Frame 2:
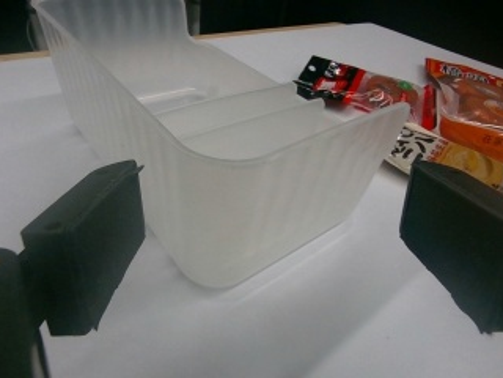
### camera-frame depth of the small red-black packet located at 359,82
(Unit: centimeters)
38.7 cm

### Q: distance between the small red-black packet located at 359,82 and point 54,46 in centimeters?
30.2 cm

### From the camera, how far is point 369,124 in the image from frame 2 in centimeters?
15.5 cm

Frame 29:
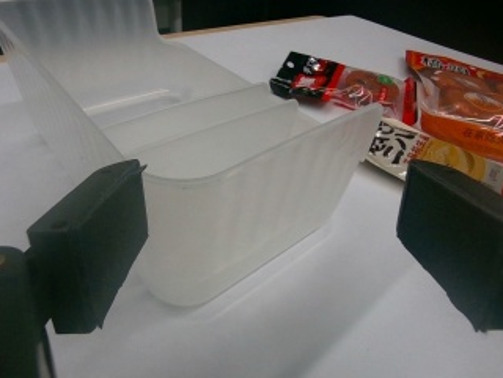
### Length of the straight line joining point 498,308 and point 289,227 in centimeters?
11.3 cm

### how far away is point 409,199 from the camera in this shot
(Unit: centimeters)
9.7 cm

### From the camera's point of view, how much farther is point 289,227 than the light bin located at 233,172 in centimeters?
7.2 cm

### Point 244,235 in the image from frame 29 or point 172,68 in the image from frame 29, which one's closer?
point 244,235 in the image from frame 29

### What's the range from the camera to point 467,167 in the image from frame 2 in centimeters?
27.9 cm

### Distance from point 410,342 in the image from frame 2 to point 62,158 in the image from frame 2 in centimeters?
25.5 cm

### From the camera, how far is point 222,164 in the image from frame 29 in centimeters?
20.6 cm

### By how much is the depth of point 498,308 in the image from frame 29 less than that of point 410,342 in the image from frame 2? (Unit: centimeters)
9.7 cm

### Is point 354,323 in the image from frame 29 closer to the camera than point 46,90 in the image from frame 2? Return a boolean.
true

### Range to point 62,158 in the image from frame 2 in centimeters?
25.1 cm

